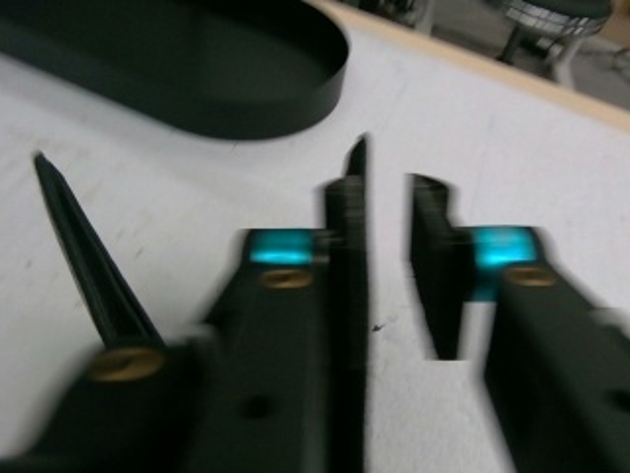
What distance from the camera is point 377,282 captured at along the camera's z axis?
21.3 centimetres

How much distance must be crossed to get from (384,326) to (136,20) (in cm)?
29.2

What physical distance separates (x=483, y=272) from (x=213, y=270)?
0.493ft

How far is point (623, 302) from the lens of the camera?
224mm

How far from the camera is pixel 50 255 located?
0.664 feet

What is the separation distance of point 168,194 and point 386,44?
0.24m

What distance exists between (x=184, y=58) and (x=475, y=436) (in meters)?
0.29

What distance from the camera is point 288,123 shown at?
0.26 meters

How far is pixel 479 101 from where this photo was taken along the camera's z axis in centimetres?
32.8

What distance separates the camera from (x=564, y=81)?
5.039 feet

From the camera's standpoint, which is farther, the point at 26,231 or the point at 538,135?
the point at 538,135

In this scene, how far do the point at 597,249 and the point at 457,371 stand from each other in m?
0.13

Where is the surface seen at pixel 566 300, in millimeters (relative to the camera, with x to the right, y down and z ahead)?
(41, 10, 66)

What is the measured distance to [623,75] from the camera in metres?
1.75

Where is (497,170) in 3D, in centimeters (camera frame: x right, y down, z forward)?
(12.3, -4.4, 27.9)

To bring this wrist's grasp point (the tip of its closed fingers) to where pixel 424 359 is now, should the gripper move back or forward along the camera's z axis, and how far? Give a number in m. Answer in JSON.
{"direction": "forward", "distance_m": 0.079}

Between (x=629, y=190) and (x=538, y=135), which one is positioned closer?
(x=629, y=190)

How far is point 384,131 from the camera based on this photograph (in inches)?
11.38

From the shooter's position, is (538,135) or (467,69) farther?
(467,69)

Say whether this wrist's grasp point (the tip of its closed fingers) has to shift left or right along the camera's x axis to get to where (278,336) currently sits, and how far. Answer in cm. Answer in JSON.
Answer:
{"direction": "left", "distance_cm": 2.3}

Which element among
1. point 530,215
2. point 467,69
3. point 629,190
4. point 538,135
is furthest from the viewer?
point 467,69

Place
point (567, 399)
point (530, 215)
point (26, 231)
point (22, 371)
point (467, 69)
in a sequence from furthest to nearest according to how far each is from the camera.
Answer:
point (467, 69) → point (530, 215) → point (26, 231) → point (22, 371) → point (567, 399)

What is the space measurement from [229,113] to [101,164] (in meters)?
0.07

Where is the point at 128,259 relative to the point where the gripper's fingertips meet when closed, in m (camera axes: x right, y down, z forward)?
(-0.103, 0.004, 0.094)

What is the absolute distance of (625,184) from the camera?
288mm

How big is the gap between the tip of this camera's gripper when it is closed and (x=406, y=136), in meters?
0.20

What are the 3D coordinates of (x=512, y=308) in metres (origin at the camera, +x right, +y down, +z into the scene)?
(0.032, 0.012, 0.067)
